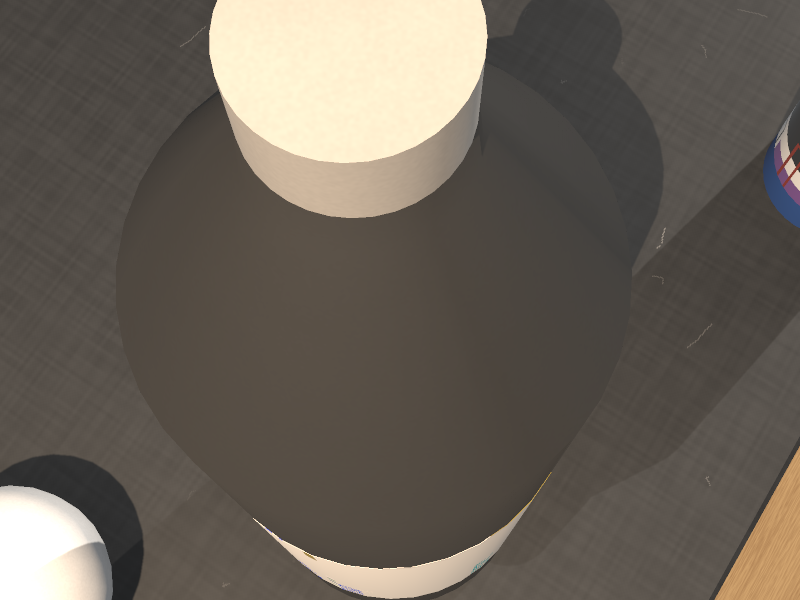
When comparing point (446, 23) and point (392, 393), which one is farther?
point (392, 393)

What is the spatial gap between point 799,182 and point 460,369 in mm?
297

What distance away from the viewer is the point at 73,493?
1.397 ft

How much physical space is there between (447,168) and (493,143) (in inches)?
0.80

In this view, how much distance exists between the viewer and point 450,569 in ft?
0.995

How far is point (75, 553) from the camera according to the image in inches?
14.53

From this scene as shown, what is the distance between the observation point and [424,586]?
0.337 metres

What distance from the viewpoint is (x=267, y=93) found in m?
0.127

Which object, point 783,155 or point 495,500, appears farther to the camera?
point 783,155

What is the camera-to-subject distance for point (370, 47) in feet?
0.421

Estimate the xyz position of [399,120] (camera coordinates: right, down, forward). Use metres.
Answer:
(0.000, -0.019, 0.126)

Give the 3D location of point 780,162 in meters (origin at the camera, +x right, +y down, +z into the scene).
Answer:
(0.139, -0.050, 0.437)

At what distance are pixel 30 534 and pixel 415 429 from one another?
0.744 feet

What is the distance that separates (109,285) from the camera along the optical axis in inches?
17.66

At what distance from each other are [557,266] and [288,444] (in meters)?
0.048

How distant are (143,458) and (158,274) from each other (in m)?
0.260

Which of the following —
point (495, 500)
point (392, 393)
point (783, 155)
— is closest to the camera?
point (392, 393)

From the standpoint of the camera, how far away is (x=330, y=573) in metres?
0.312

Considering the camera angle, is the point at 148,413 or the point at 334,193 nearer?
the point at 334,193

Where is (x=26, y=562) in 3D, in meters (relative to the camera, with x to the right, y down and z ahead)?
(-0.112, 0.078, 0.357)

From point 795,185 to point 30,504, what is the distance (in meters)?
0.285

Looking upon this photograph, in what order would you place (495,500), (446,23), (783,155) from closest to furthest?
(446,23) → (495,500) → (783,155)

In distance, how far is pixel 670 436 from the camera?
42.9 cm
